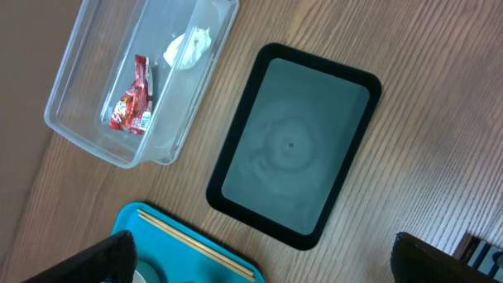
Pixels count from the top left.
Q: Compute the lateral displacement of the teal tray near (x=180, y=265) from the center of the fingertips.
A) 5.8 inches to the right B) 5.8 inches to the left
A: B
Q: How far is the teal tray in front of your fingers, counting only the gripper's forward direction?
A) 20.2 inches B) 10.8 inches
A: B
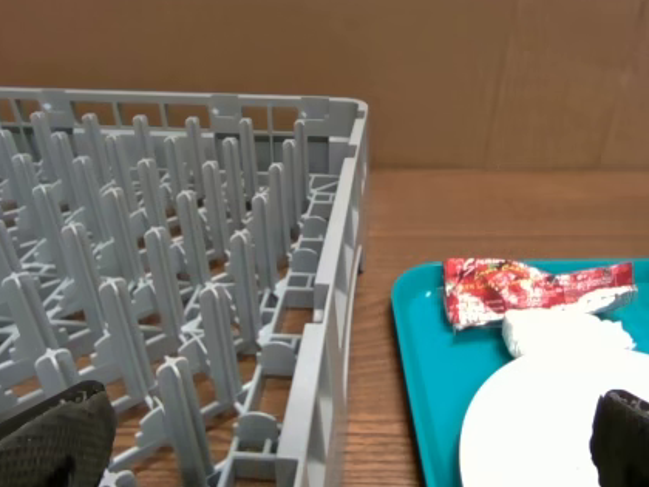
Q: Compute the lateral displacement of the white tissue from the center of the fingertips.
A) 4.5 inches to the left B) 4.5 inches to the right
A: B
Q: How far is the white plate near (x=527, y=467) in front of your fingers, counting only the gripper's forward direction?
A) 6.0 inches B) 4.2 inches
A: B
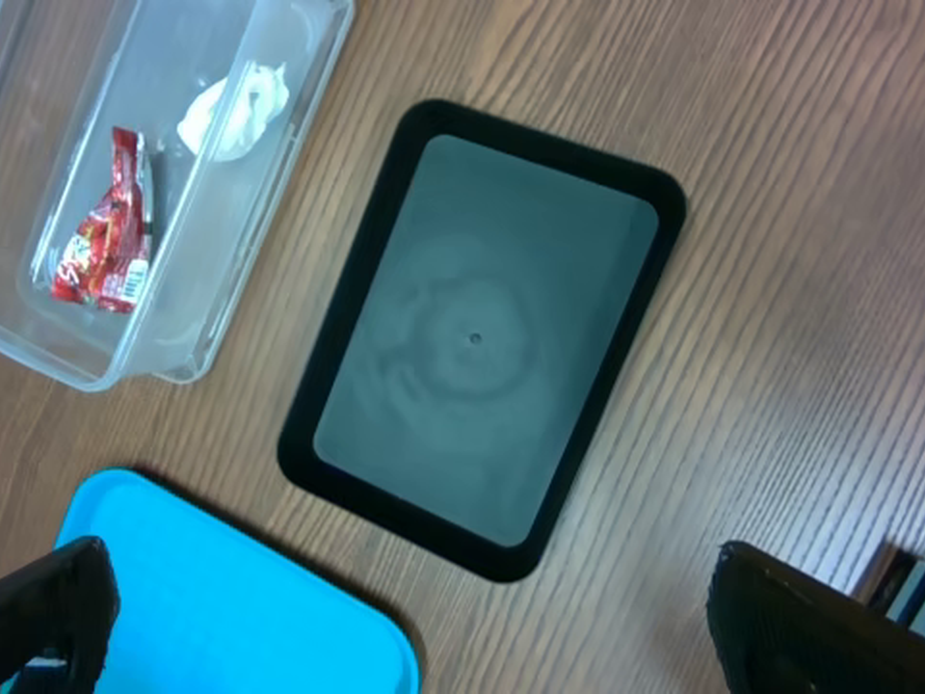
Q: Compute the lateral displacement of the red wrapper from the center of the fingertips.
A) 8.9 inches to the left B) 8.9 inches to the right
A: A
Q: How far is the red wrapper in front of your fingers, counting only the gripper's forward direction?
A) 14.4 inches B) 10.2 inches C) 7.2 inches D) 5.1 inches
A: A
